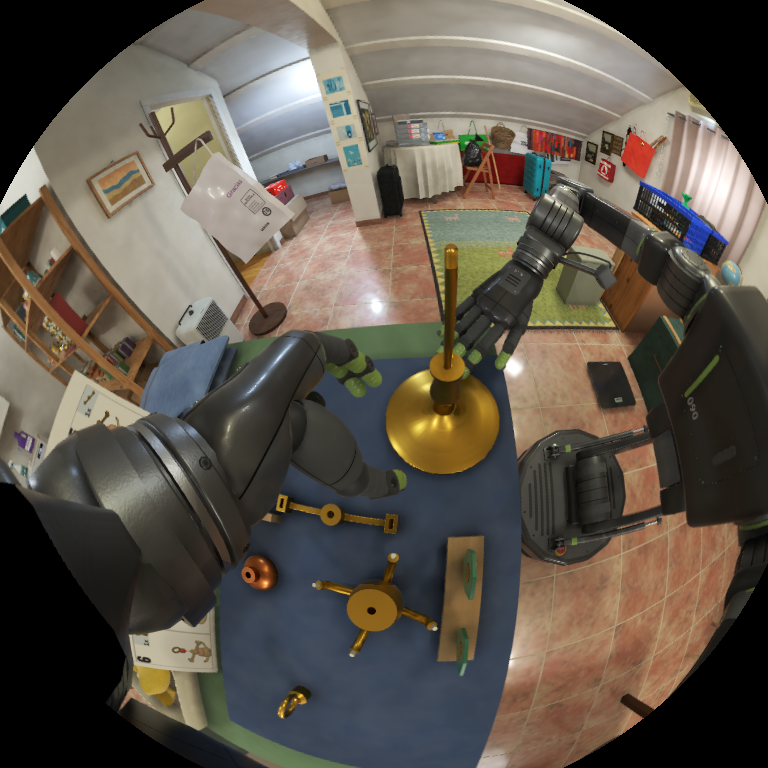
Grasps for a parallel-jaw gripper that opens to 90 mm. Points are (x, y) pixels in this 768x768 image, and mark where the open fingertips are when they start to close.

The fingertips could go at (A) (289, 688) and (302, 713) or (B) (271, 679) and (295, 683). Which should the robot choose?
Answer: A

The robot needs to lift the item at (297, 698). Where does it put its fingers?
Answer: [[282, 681], [301, 721]]

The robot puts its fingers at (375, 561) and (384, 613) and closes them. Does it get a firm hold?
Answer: No

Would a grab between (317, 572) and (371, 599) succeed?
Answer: No

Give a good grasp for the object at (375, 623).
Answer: [[345, 586], [412, 586]]

